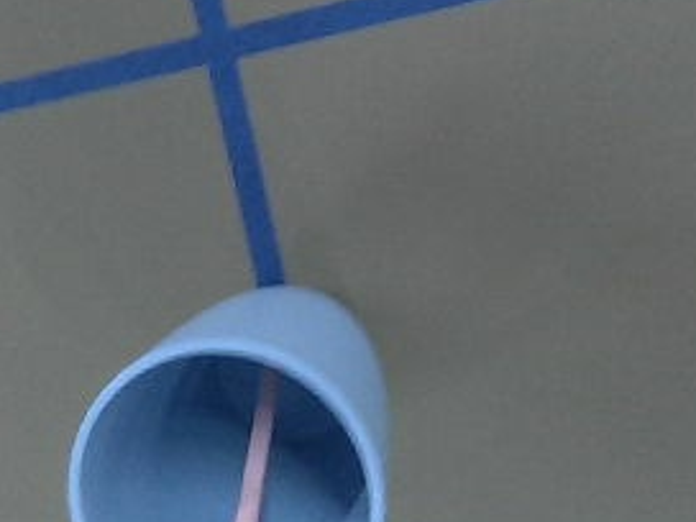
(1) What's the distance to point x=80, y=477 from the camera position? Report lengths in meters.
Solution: The depth is 0.297 meters.
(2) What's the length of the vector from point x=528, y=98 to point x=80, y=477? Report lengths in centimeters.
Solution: Just about 17.4 centimeters.
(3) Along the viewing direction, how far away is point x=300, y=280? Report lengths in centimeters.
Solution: I'd estimate 38.8 centimeters.
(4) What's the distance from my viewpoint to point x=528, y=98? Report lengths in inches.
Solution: 14.4 inches, roughly.
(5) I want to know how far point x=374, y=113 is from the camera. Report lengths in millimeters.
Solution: About 373 millimeters.
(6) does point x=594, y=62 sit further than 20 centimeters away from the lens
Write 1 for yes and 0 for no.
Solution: 1
